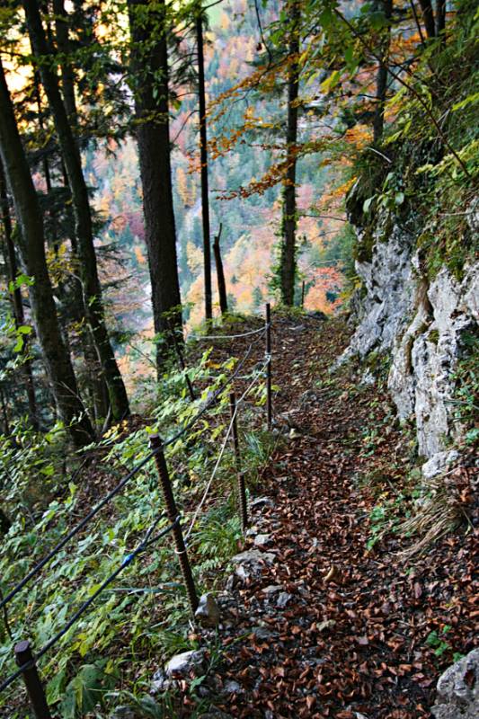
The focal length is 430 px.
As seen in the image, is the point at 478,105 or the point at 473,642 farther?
the point at 478,105

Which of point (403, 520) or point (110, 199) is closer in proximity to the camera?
point (403, 520)

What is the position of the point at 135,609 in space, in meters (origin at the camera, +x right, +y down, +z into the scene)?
(-0.74, 1.77, 3.03)

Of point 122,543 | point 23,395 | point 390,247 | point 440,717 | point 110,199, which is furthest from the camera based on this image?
point 110,199

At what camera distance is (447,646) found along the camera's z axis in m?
2.36

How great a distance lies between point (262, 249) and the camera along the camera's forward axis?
61.4 metres

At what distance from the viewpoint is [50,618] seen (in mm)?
2684

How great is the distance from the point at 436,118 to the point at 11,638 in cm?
600

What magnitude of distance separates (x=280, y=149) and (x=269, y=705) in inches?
438

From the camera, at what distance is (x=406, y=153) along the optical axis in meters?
5.03

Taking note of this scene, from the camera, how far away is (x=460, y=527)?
9.41 ft

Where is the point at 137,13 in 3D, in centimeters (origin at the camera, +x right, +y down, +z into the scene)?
(-110, -374, 465)

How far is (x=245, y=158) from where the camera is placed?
74.2m

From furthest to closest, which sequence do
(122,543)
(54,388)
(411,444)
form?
1. (54,388)
2. (411,444)
3. (122,543)

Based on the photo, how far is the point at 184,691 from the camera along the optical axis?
2.24 metres

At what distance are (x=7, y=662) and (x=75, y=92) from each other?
14.1m

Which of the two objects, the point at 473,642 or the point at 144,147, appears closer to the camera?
the point at 473,642

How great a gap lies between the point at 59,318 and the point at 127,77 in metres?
8.45

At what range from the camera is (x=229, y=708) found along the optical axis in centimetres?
219

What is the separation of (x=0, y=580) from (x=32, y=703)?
2380 millimetres

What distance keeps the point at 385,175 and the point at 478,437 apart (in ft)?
12.8

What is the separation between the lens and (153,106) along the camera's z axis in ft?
22.7

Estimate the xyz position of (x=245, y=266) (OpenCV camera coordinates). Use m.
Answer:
(0.88, -13.03, 60.19)
